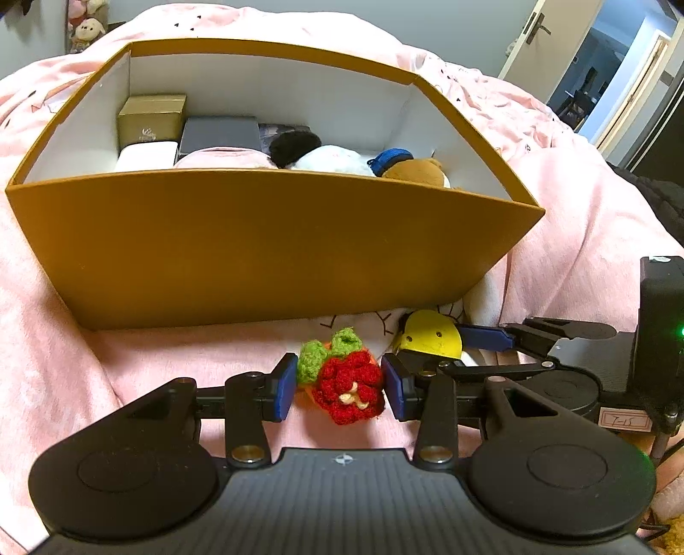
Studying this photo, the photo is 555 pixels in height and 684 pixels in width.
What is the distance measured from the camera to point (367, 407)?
0.426 ft

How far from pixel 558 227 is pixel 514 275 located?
6.7 cm

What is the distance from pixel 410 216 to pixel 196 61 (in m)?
0.248

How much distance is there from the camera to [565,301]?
0.210 m

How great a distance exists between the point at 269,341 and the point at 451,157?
222mm

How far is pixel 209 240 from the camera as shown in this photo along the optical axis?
13.2 centimetres

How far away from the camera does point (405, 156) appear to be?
0.272 metres

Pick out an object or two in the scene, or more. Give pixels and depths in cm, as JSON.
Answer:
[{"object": "gold carton", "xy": [152, 117], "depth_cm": 21.0}, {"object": "dark flat case", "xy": [220, 132], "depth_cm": 25.5}, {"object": "tan cardboard box", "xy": [273, 247], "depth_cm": 14.9}, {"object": "white box", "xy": [147, 155], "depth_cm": 21.7}, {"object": "crocheted toy", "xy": [349, 392], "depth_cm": 13.1}]

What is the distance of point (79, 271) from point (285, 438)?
14.3cm

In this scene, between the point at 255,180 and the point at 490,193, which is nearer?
the point at 255,180

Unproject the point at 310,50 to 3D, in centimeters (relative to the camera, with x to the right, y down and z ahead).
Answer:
(-3.2, -22.4, 24.2)

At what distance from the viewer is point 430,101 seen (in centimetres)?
27.9

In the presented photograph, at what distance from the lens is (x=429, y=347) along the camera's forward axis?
23.3 cm

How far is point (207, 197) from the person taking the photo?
11.4 cm

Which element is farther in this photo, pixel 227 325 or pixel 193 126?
pixel 193 126

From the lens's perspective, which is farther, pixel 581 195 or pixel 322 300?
pixel 581 195

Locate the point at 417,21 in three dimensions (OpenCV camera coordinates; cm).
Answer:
(45.6, -162.6, 141.4)

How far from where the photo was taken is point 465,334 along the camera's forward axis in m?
0.251
